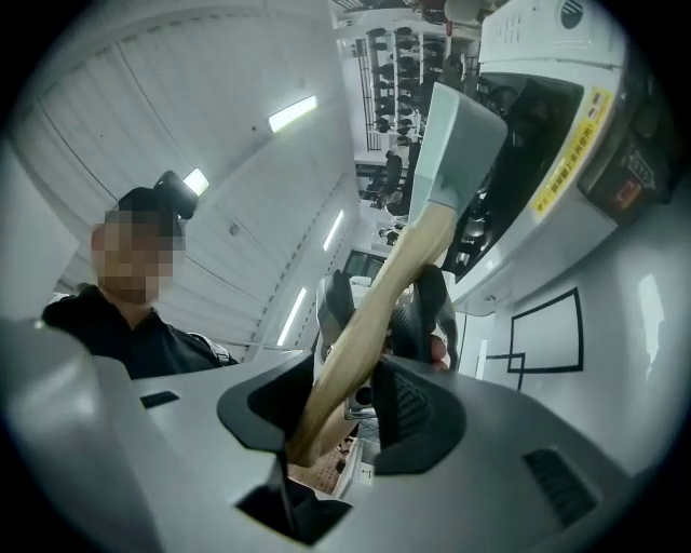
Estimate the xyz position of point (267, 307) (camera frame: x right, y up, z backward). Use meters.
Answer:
(-1.488, -0.648, -2.860)

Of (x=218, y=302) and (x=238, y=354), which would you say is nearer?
(x=218, y=302)

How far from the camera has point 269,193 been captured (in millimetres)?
2190

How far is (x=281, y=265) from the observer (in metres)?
2.972

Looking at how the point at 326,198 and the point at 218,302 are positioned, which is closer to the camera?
the point at 218,302

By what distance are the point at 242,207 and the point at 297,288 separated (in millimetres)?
2069

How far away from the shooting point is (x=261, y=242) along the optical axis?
2352 millimetres

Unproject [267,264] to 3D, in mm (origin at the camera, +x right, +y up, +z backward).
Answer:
(-1342, 150, -2606)

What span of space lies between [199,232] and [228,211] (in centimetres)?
44.7

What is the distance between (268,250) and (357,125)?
3621 millimetres

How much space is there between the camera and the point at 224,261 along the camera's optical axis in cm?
180.7

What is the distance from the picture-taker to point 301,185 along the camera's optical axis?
110.68 inches

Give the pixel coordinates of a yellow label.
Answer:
[567,162]

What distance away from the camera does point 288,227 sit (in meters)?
2.861

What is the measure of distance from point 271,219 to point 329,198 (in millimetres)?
1929

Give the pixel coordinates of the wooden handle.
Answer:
(405, 259)

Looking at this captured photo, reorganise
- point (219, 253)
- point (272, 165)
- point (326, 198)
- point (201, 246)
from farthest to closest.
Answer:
point (326, 198) > point (272, 165) > point (219, 253) > point (201, 246)

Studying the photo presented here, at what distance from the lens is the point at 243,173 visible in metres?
1.531

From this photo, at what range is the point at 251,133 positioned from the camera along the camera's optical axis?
149.9 centimetres

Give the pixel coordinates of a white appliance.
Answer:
(563,119)
